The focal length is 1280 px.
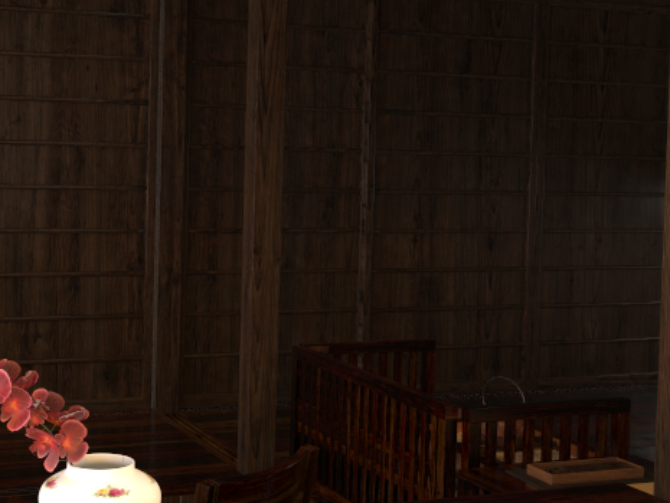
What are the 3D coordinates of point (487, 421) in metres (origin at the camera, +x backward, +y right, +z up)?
(-3.63, 0.43, -0.48)

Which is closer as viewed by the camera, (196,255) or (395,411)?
(395,411)

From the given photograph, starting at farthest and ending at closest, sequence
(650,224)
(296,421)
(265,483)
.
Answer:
(650,224) → (296,421) → (265,483)

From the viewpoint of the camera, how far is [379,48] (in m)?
6.11

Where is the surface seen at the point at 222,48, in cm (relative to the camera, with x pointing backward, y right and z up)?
(-582, -52, 93)

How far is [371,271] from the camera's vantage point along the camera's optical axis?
6.17 meters

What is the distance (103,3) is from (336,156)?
1331 millimetres

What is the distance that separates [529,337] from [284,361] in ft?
4.36

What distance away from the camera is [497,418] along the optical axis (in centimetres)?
364

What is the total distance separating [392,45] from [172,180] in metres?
1.29

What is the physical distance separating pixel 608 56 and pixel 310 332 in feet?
7.03

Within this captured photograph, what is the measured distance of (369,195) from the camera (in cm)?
613

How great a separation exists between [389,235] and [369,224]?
0.13 meters

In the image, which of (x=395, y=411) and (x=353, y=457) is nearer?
(x=395, y=411)

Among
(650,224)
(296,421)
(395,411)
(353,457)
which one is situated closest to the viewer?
(395,411)

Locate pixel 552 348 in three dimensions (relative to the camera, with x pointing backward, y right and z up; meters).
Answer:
(-6.67, 1.12, -0.49)

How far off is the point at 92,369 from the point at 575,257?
258 cm

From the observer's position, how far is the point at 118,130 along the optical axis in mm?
5651

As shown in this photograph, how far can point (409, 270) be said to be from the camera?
20.6 feet

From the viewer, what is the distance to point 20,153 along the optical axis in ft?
18.0

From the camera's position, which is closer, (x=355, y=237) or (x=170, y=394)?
(x=170, y=394)

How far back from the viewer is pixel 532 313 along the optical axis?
21.6 ft

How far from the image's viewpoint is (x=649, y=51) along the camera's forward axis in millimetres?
6778
